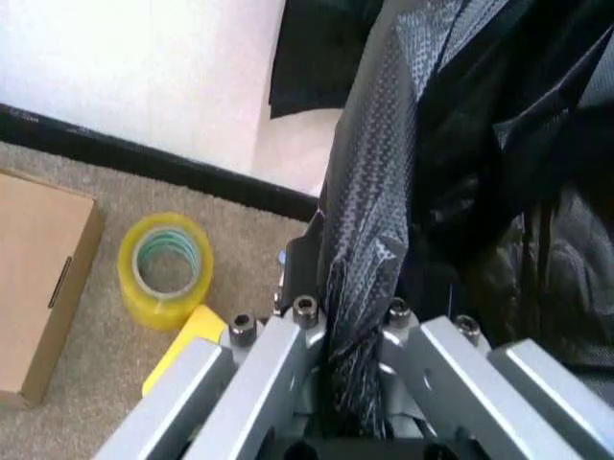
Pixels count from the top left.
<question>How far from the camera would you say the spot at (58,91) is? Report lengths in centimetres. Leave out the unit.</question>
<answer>42.2</answer>
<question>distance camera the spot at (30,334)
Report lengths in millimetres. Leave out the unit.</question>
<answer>328</answer>
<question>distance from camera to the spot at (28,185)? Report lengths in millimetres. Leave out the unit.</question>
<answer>391</answer>
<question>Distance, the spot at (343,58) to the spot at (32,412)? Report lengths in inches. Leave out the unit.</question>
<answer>18.2</answer>
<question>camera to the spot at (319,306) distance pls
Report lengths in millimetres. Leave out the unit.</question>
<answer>97</answer>
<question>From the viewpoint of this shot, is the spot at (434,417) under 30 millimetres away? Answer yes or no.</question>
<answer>no</answer>
